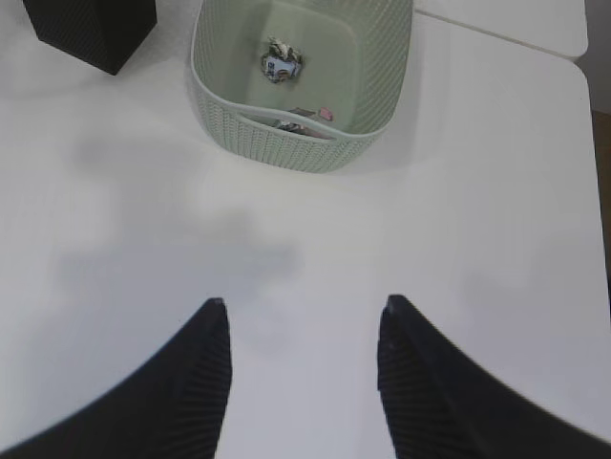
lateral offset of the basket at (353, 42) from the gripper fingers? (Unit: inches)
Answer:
right: 2.3
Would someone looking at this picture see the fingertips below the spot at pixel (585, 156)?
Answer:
yes
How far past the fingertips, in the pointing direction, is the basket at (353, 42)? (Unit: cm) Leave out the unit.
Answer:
38.9
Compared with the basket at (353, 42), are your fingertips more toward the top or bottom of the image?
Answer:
bottom
